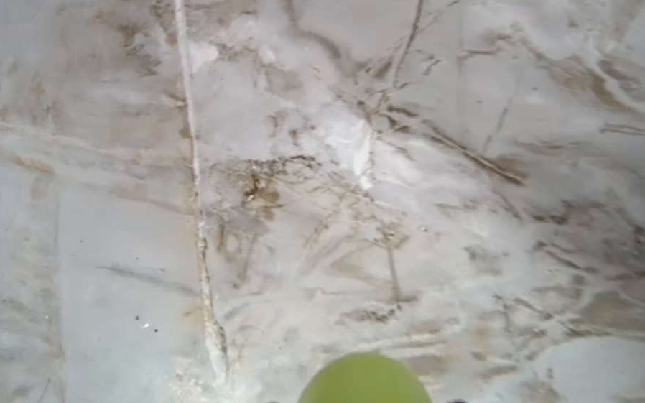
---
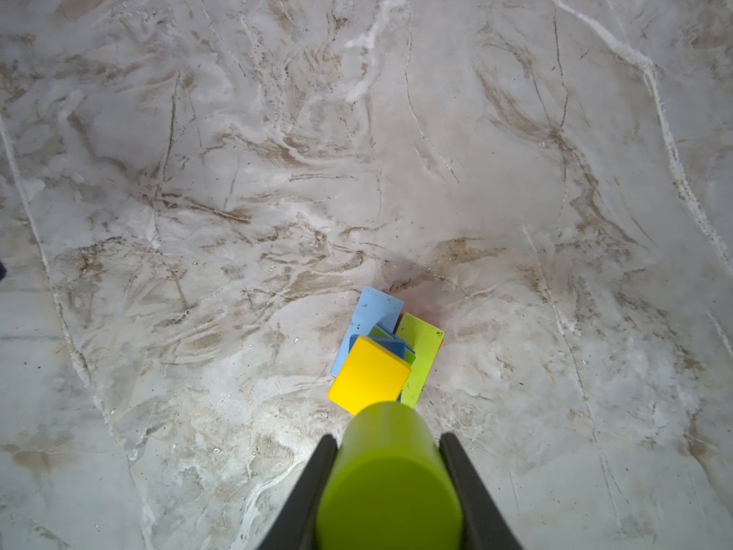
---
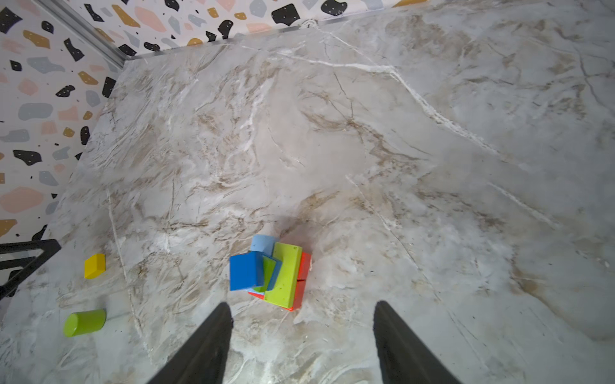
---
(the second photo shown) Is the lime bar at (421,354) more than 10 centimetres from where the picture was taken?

yes

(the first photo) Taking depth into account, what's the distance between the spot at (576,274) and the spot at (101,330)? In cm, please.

24.3 centimetres

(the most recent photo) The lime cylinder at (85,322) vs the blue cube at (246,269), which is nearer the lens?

the blue cube

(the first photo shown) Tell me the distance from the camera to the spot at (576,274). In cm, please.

22.7 centimetres

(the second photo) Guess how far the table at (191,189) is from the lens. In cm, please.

27.5 centimetres

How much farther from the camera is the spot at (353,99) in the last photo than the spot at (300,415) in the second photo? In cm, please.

7.8 centimetres

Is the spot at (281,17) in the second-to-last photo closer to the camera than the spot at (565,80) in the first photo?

no

